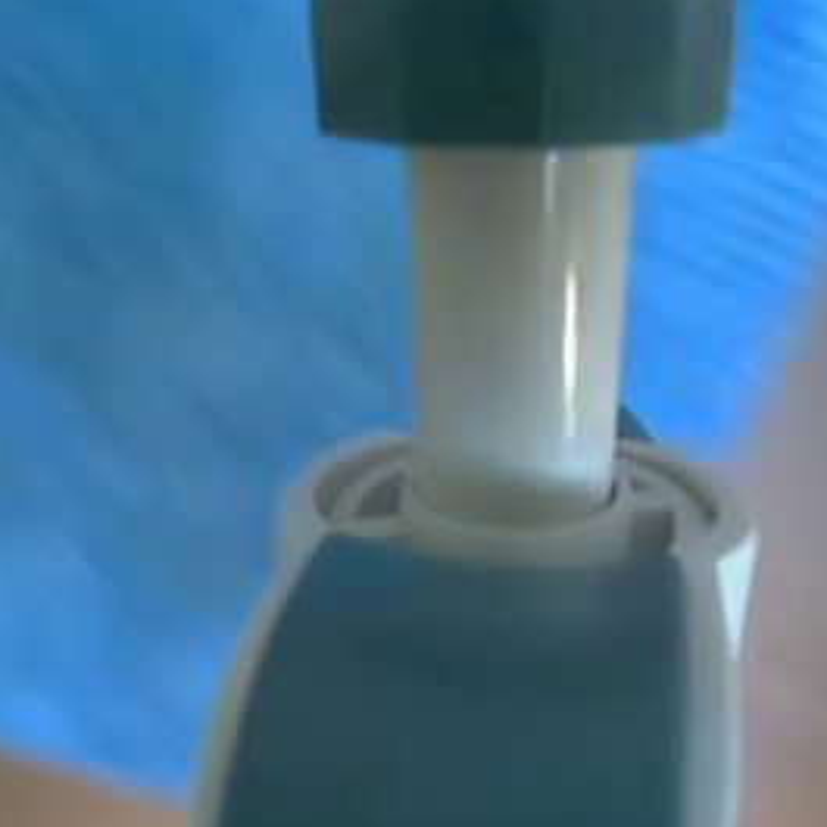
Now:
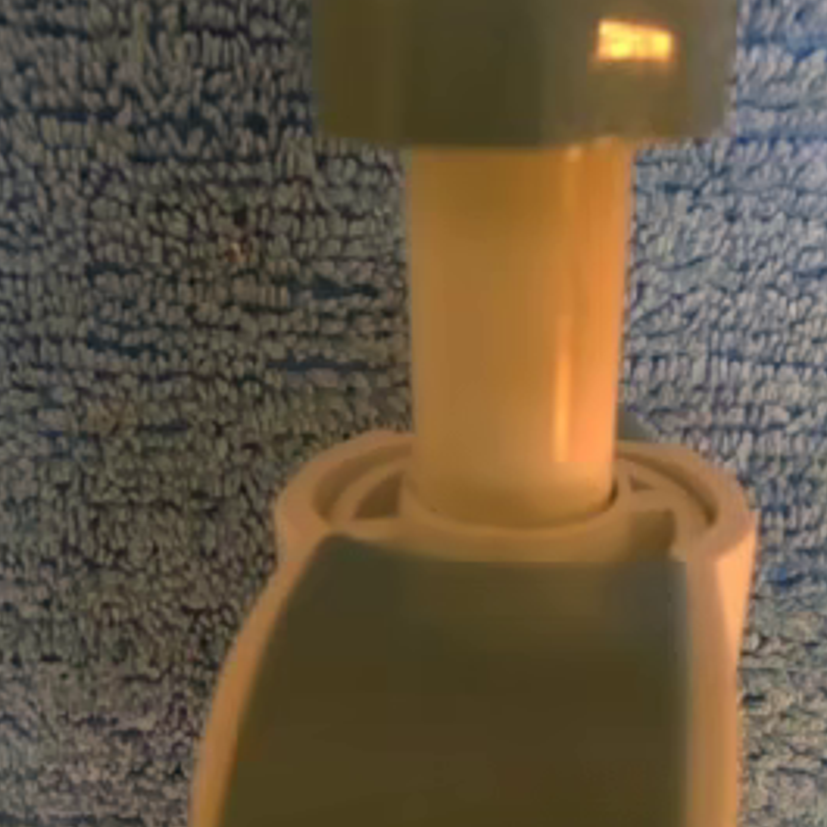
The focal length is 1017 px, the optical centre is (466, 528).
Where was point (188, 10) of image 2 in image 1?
out of view
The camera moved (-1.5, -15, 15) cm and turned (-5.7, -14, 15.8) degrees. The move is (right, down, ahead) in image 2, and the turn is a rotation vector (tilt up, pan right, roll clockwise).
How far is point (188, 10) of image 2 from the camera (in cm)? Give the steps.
Match in image 1: out of view, so can't triangulate
Estimated depth ≈ 9.7 cm
